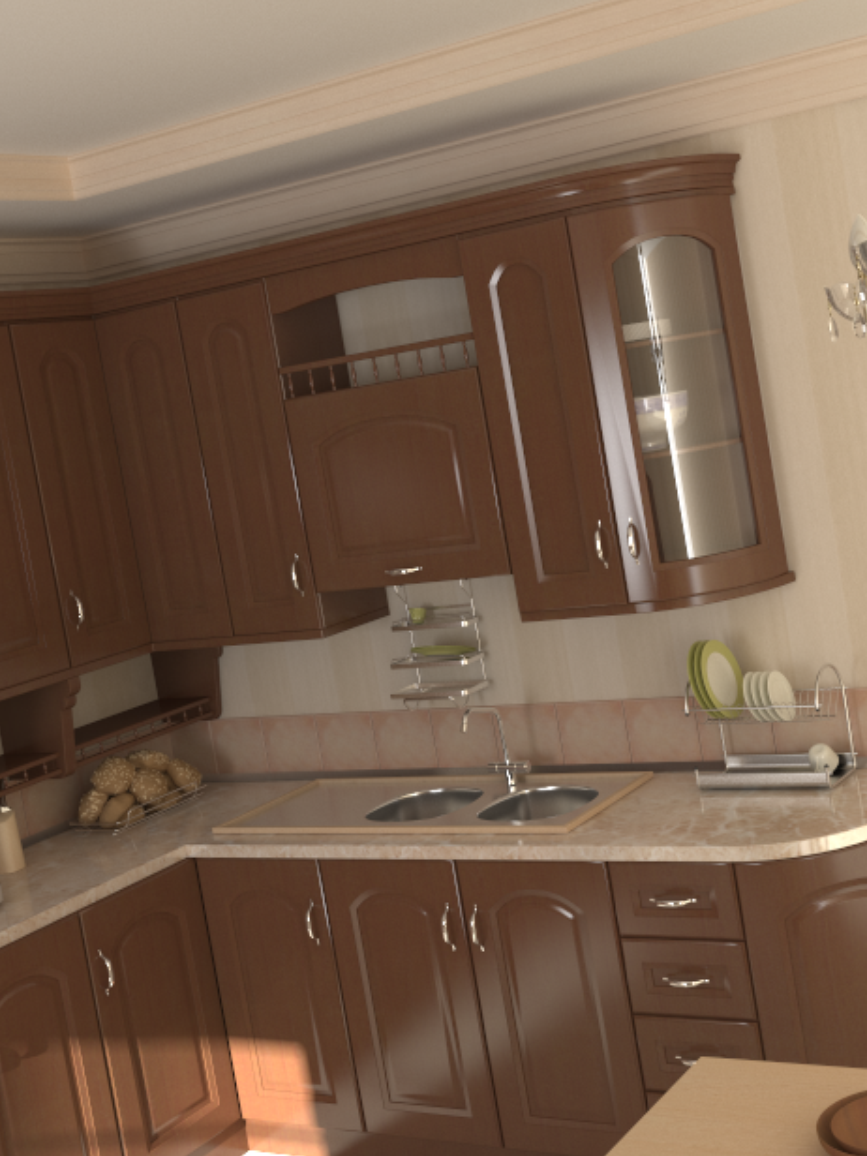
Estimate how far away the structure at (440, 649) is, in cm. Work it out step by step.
Endpoints: (466, 579), (466, 719)
Real span ≈ 37.5 cm
Span in the image = 719 − 579 = 140 px
Focal length ≈ 1660 px
Distance from the camera = focal length × real span / span in the image = 1660 × 37.5 / 140 = 444.6 cm
